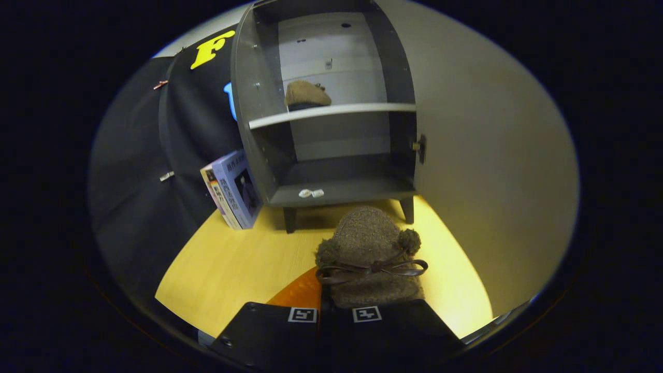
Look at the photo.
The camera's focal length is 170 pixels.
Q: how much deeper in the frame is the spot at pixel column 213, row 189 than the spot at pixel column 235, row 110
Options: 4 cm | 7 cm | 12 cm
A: 12 cm
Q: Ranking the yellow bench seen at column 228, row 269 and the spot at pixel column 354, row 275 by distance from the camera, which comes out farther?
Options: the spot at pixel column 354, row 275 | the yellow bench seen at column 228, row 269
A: the yellow bench seen at column 228, row 269
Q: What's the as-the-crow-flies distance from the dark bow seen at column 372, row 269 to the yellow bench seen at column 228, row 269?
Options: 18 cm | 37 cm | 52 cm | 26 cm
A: 37 cm
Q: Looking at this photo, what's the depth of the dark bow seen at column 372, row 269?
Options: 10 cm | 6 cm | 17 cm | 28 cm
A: 10 cm
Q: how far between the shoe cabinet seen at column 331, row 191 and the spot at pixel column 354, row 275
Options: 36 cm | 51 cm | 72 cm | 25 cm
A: 25 cm
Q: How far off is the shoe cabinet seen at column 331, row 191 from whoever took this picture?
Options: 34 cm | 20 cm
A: 34 cm
